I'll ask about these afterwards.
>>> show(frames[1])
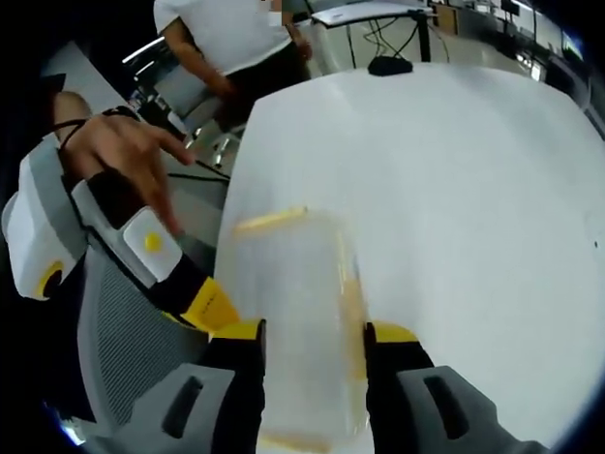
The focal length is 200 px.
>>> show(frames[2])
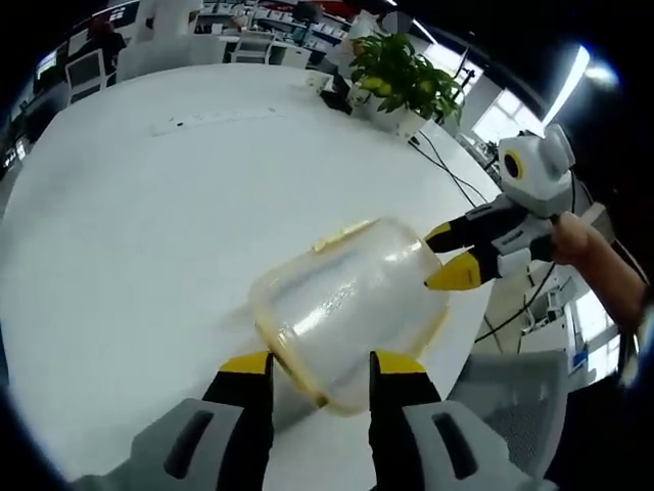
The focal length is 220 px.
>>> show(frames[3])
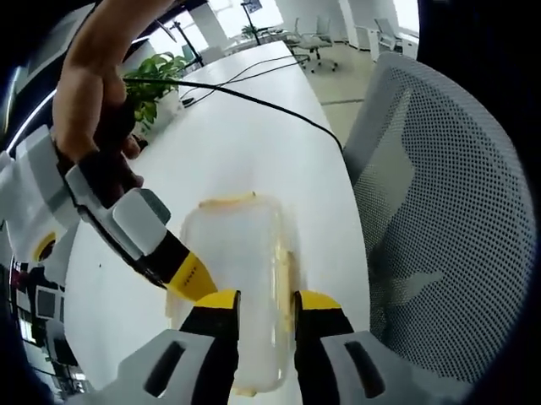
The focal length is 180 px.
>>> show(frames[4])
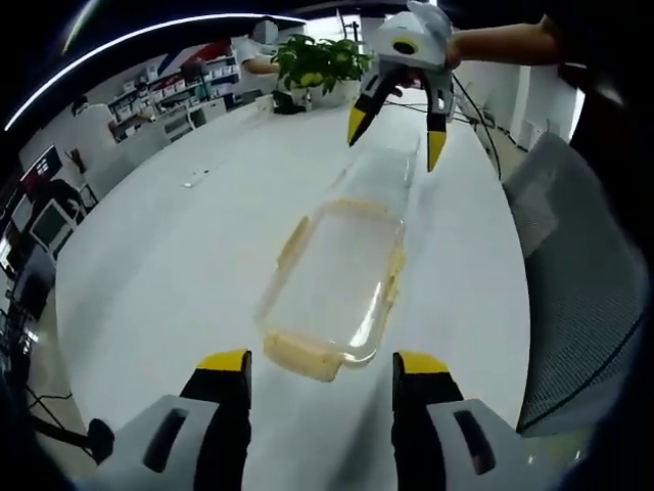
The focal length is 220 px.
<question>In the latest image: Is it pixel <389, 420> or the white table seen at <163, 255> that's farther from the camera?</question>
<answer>white table seen at <163, 255></answer>
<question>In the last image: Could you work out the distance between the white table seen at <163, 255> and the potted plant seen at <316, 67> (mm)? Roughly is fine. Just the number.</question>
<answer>736</answer>
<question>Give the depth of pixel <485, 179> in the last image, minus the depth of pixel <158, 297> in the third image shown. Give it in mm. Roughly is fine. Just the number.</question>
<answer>103</answer>
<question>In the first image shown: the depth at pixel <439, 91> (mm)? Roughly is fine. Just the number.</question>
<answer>249</answer>
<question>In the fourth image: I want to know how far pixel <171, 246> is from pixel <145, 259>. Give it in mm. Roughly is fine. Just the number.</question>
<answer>56</answer>
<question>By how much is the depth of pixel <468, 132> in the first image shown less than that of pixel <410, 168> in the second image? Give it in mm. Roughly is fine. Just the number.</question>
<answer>298</answer>
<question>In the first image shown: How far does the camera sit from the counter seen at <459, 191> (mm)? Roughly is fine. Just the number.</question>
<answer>176</answer>
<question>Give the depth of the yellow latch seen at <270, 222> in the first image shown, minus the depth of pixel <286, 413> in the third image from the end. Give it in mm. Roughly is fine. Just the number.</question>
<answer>106</answer>
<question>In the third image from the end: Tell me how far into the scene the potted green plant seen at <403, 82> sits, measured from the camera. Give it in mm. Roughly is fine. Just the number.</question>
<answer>436</answer>
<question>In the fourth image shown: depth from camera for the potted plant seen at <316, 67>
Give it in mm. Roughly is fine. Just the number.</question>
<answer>540</answer>
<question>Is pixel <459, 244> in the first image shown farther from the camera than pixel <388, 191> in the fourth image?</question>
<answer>No.</answer>
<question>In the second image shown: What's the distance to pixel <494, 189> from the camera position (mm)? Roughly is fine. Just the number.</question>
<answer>1026</answer>
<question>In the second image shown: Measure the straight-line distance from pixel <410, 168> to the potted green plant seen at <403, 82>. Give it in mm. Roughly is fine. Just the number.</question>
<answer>268</answer>
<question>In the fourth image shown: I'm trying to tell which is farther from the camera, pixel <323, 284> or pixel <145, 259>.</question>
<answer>pixel <145, 259></answer>
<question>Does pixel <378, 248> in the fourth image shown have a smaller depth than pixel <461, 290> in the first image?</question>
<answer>No.</answer>
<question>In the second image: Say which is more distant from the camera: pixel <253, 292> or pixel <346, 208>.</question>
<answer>pixel <346, 208></answer>
